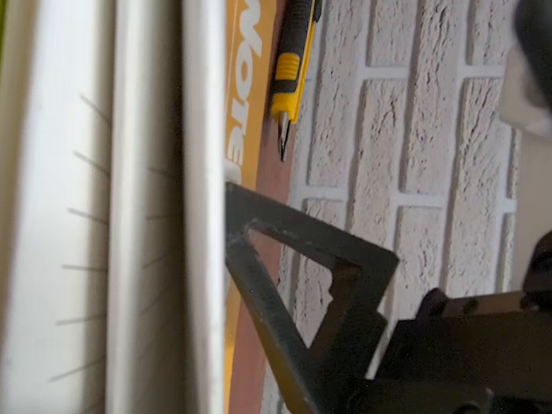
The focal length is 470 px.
In this image, the depth of the surface at (x=466, y=65) is roughly 507 mm.
The surface at (x=497, y=369) appears at a camera distance of 132 mm.
Of the surface at (x=309, y=179) and the surface at (x=367, y=328), the shallower in depth is the surface at (x=367, y=328).
The camera is separated from the surface at (x=303, y=230) by 166 mm.
Depth-wise, of the surface at (x=281, y=362) and the surface at (x=314, y=116), the nearer is the surface at (x=281, y=362).
The surface at (x=303, y=230) lies at a distance from the surface at (x=309, y=179) of about 340 mm.
